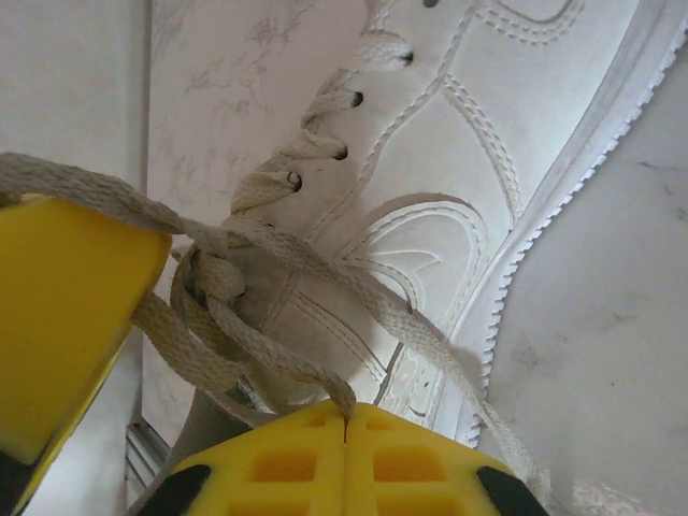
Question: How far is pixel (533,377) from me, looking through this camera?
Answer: 14.4 cm

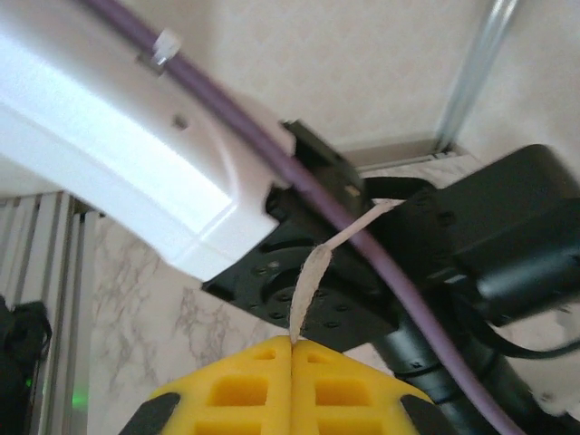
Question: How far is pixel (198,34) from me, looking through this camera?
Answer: 47.3 cm

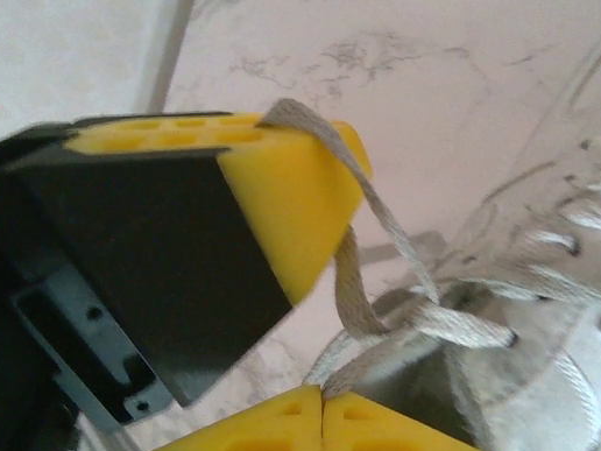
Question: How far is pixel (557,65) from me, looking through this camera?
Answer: 21.4 cm

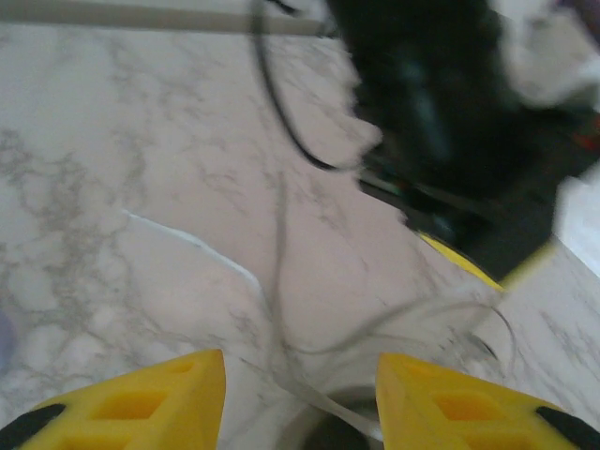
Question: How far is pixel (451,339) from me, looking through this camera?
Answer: 26.5 cm

